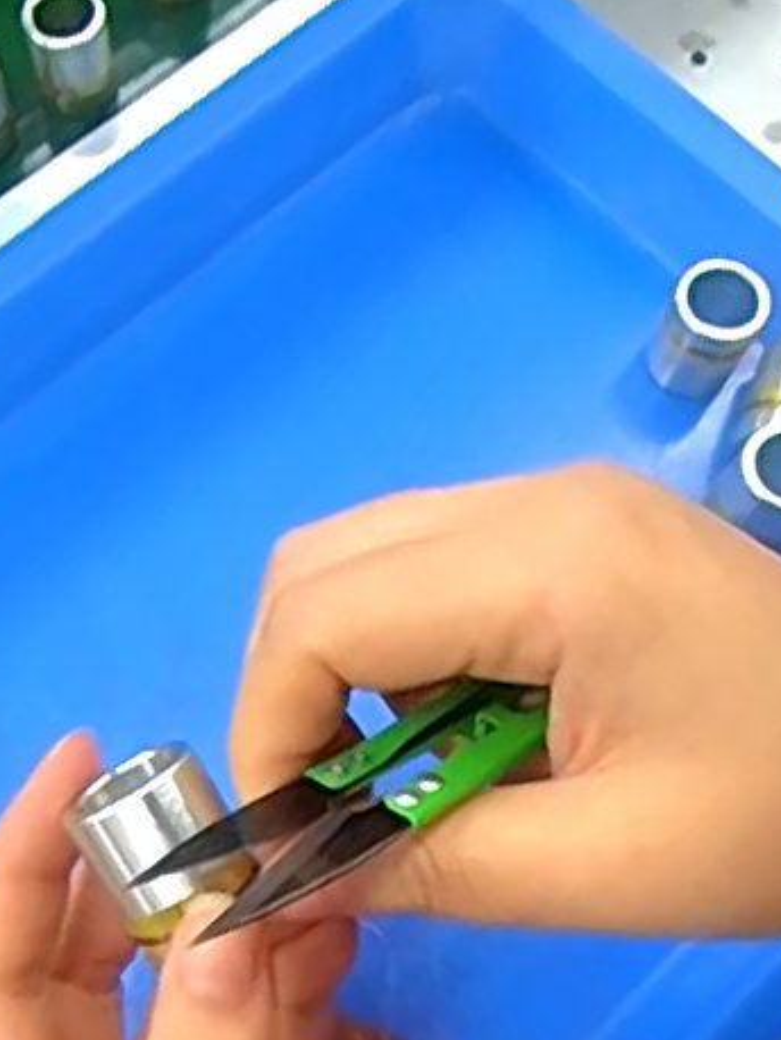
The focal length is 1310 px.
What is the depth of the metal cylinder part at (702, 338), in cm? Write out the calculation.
Edge pixels: (742, 261), (674, 395)
Physical span ~ 3.9 cm
Span in the image = sqrt((742 - 674)**2 + (395 - 261)**2) = 150 px
Depth = focal length * physical span / span in the image = 1310 * 3.9 / 150 = 34.1 cm
